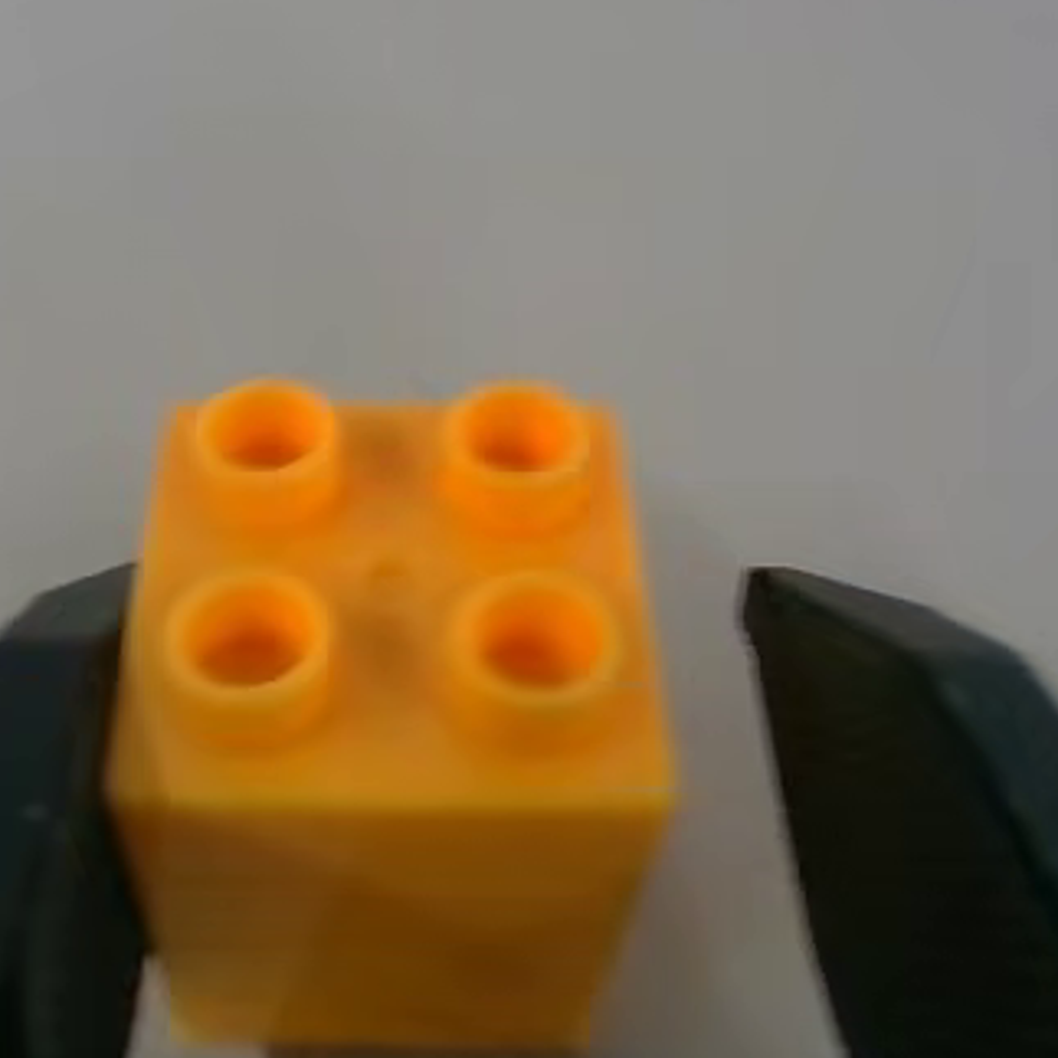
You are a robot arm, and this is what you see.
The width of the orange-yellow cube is 3.2cm.
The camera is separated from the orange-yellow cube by 6.9cm.
